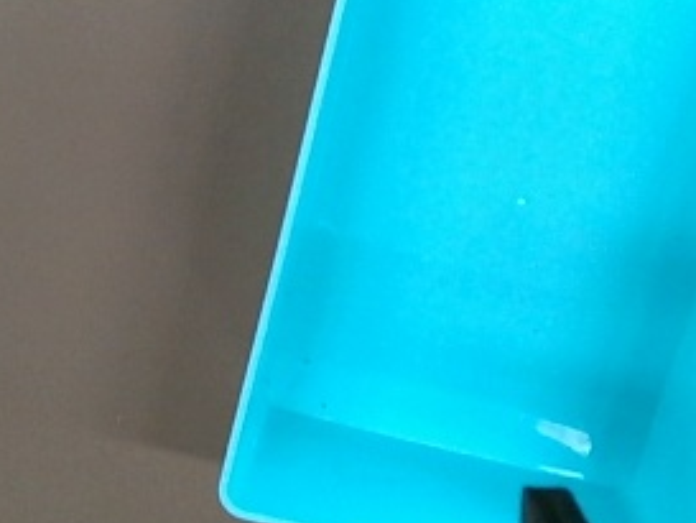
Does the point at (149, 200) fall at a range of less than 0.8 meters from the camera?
yep

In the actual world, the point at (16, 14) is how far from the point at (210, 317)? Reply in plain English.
Between the point at (16, 14) and the point at (210, 317), the distance is 0.199 meters.

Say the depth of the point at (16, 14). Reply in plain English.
The distance between the lens and the point at (16, 14) is 0.514 meters.

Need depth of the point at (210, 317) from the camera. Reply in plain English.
The distance from the camera to the point at (210, 317) is 0.564 meters.

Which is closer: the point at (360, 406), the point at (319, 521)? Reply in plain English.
Between the point at (360, 406) and the point at (319, 521), the lens is nearest to the point at (319, 521).

